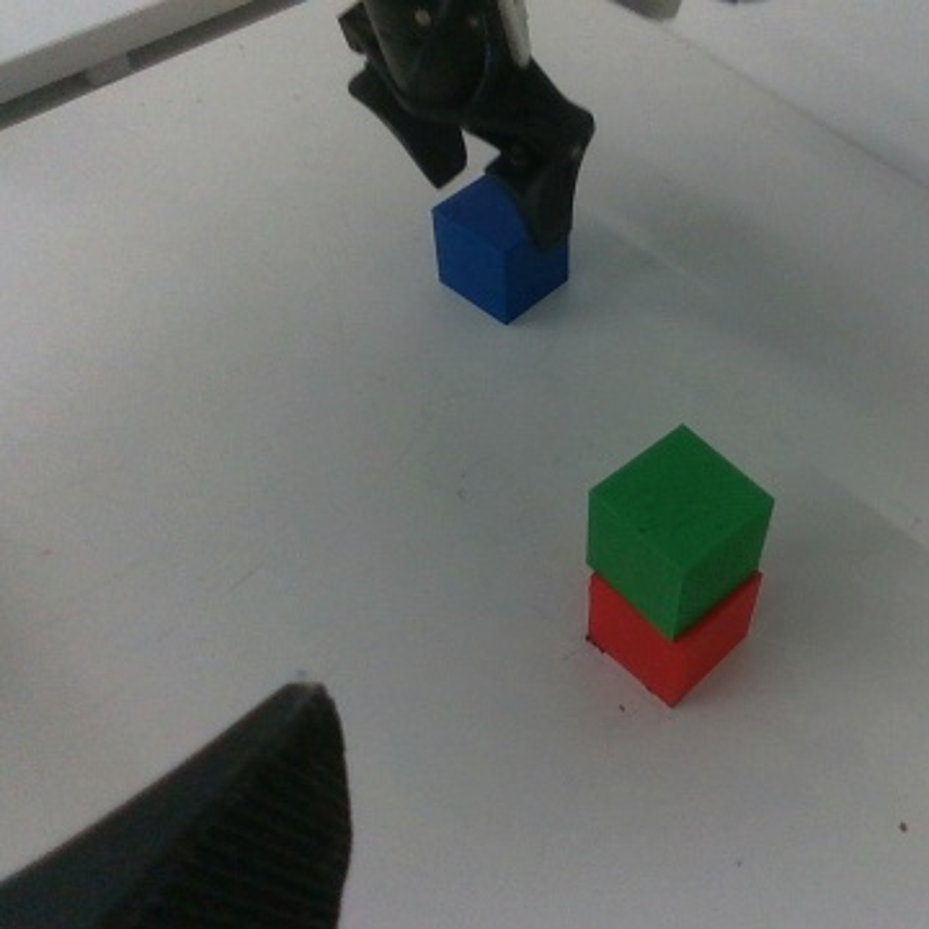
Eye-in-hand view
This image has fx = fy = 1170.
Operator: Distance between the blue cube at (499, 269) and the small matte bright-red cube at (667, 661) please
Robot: 0.234 m
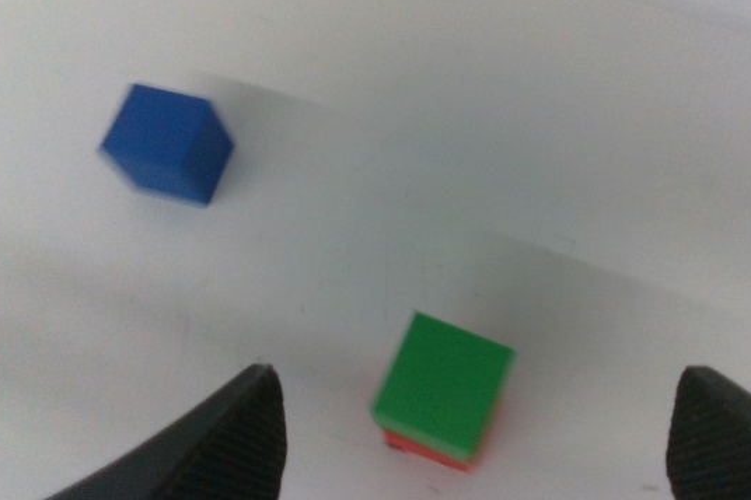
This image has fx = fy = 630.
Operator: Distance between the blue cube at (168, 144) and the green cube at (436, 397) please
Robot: 0.231 m
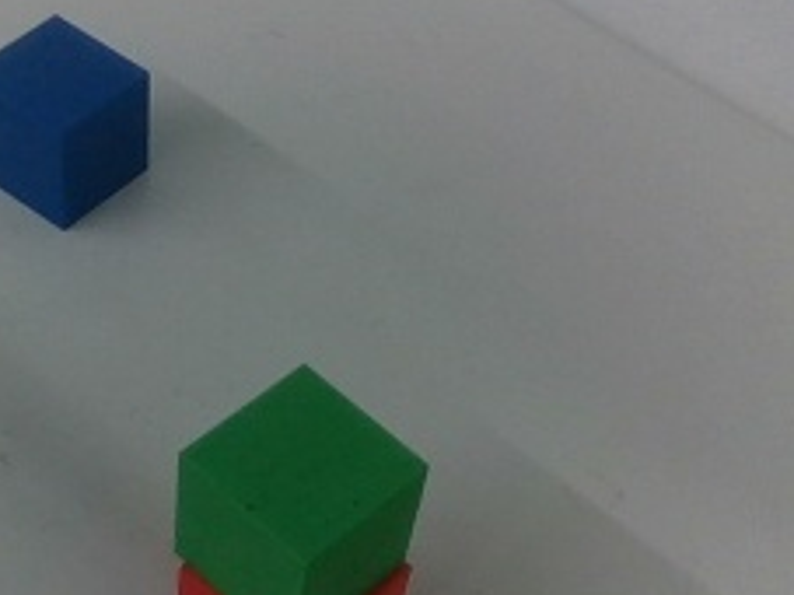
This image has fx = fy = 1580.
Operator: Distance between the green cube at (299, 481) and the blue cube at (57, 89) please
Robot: 0.235 m
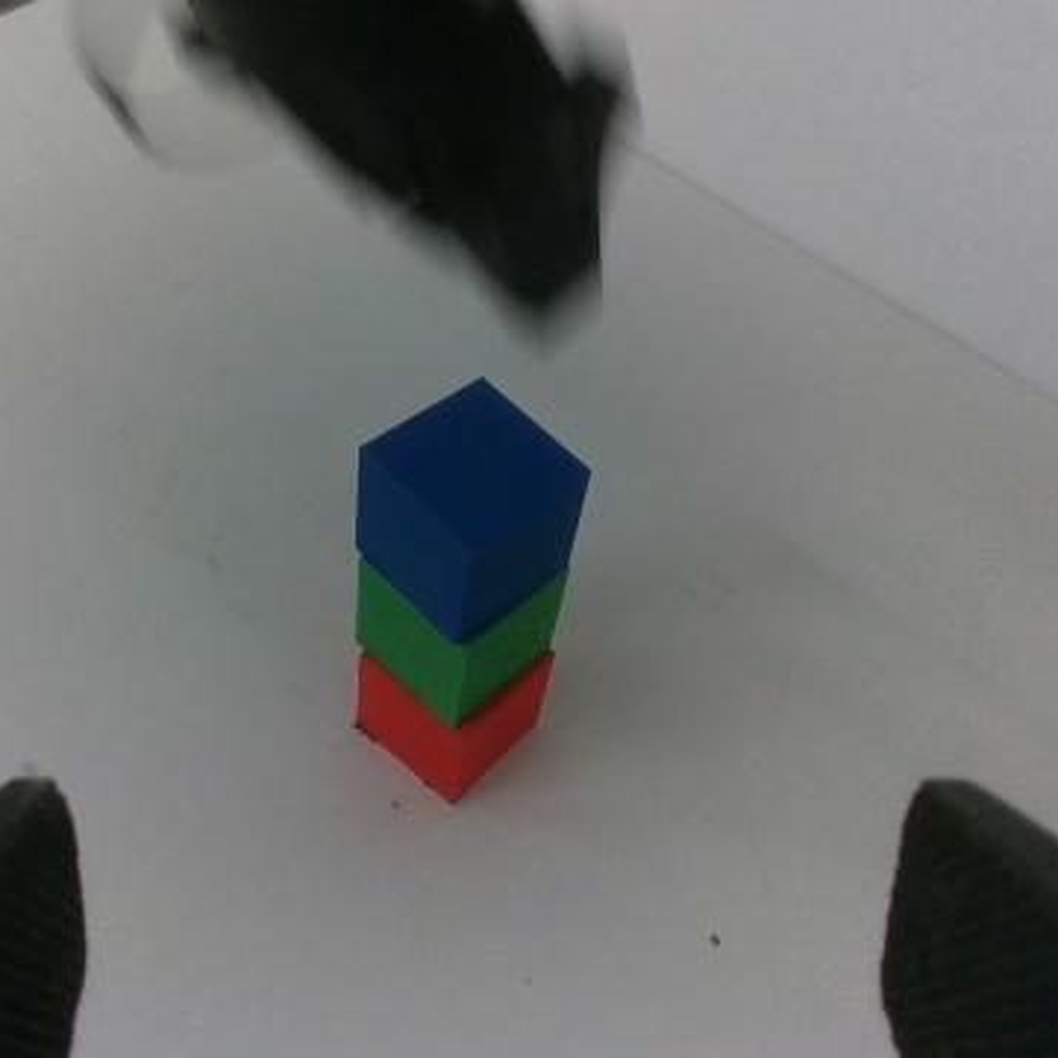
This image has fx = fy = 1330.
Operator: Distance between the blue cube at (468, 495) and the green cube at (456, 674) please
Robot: 0.071 m
